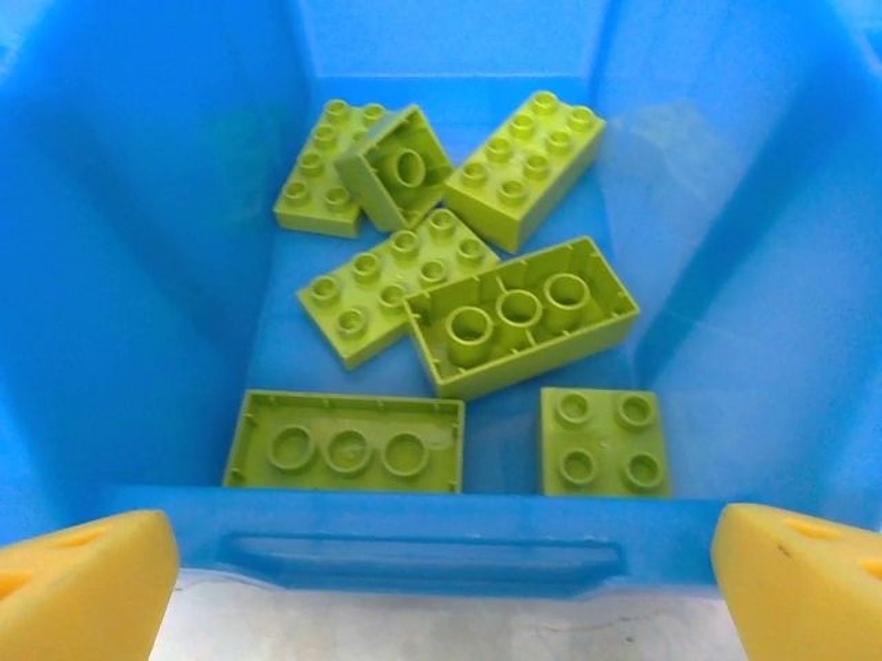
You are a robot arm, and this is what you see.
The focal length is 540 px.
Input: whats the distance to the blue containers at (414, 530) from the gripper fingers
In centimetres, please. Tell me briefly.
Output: It measures 0.9 cm.
